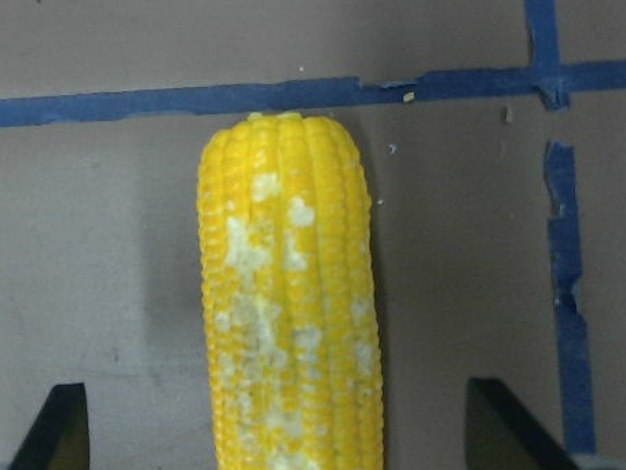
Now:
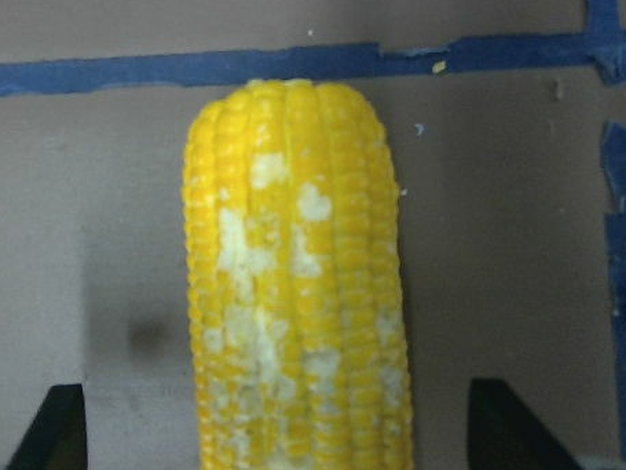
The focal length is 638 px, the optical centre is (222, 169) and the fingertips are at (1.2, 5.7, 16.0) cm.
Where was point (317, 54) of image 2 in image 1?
[307, 86]
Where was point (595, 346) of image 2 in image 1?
[540, 329]
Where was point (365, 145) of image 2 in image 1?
[341, 166]
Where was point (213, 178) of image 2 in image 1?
[222, 193]
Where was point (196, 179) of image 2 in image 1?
[208, 194]
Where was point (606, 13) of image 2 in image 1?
[548, 50]
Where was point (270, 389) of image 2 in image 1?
[267, 359]
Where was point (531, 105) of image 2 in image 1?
[486, 128]
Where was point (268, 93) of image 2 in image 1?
[265, 125]
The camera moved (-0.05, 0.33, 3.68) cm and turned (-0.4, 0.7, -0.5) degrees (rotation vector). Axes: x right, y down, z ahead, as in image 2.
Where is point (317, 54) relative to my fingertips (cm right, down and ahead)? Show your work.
In image 1: (307, 86)
Lens distortion: small
Corrected for the turn = (307, 86) rotated by (0.4, -0.7, 0.5) degrees = (300, 82)
Disparity in y = 82 - 54 = 28 px
Pixels from centre = 82 - 169 = -87 px
Depth = (focal length · move down - pixels from centre · move ahead) / disparity = (638 · 0.33 - (-87) · 3.68) / 28 = (210.54 - (-320.16)) / 28 = 530.7 / 28 = 19.0 cm
Right of the camera = (x - centre x) · depth / focal length = (317 - 222) · 19.0 / 638 = 2.8 cm
Down from the camera = (y - centre y) · depth / focal length = (54 - 169) · 19.0 / 638 = -3.4 cm
Offset = (right, down, depth) - fingertips = (2.8, -3.4, 19.0) - (1.2, 5.7, 16.0) = (1.6, -9.1, 3.0) cm
Between the fingers? no
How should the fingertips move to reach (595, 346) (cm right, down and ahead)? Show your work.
In image 1: (540, 329)
Lens distortion: small
Corrected for the turn = (540, 329) rotated by (0.4, -0.7, 0.5) degrees = (528, 326)
Disparity in x = 528 - 595 = -67 px
Pixels from centre = 528 - 222 = 306 px
Depth = (focal length · move right - pixels from centre · move ahead) / disparity = (638 · (-0.05) - 306 · 3.68) / (-67) = (-31.9 - 1126.08) / (-67) = -1157.98 / (-67) = 17.3 cm
Right of the camera = (x - centre x) · depth / focal length = (595 - 222) · 17.3 / 638 = 10.1 cm
Down from the camera = (y - centre y) · depth / focal length = (346 - 169) · 17.3 / 638 = 4.8 cm
Offset = (right, down, depth) - fingertips = (10.1, 4.8, 17.3) - (1.2, 5.7, 16.0) = (8.9, -0.9, 1.3) cm
Between the fingers? no
